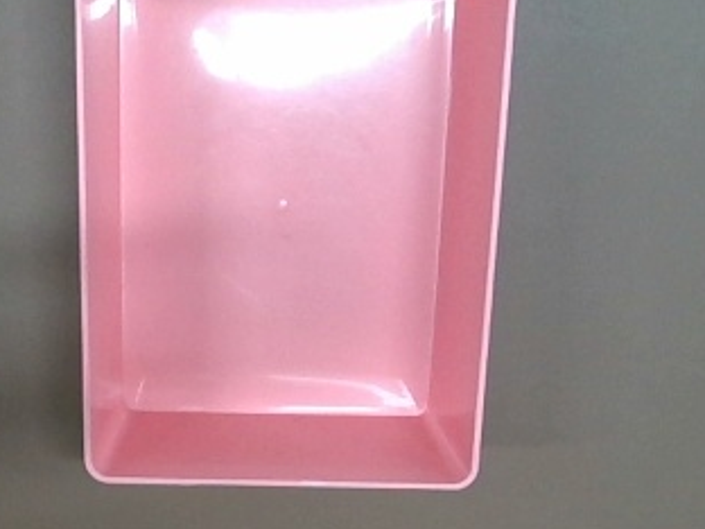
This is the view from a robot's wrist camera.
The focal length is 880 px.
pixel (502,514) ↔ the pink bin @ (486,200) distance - 26.5 cm.
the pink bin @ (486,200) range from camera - 51.9 cm.
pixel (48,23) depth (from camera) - 55.6 cm.
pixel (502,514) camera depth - 66.1 cm.
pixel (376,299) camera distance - 61.6 cm.
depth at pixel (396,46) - 58.2 cm.
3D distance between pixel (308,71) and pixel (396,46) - 5.9 cm.
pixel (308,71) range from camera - 57.9 cm.
